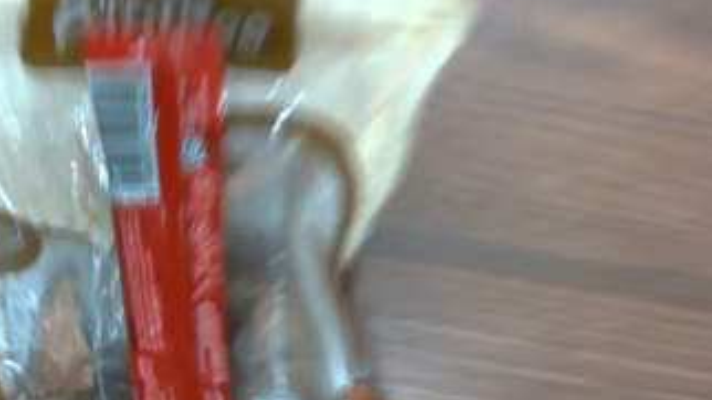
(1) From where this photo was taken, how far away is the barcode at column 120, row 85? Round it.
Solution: Around 17 centimeters.
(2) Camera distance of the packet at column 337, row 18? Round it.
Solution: Close to 18 centimeters.
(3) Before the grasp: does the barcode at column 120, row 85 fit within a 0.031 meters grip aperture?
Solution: Yes.
